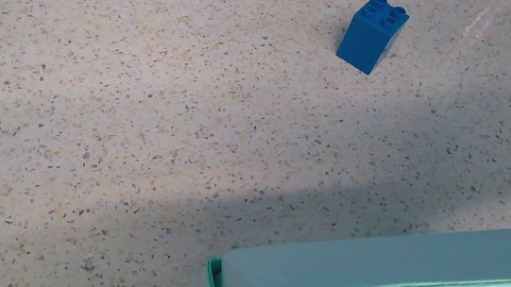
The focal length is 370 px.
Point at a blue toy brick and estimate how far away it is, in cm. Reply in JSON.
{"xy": [372, 33], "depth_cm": 26.6}
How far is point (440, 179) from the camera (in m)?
0.253
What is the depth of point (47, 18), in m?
0.283
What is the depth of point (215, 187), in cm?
23.1
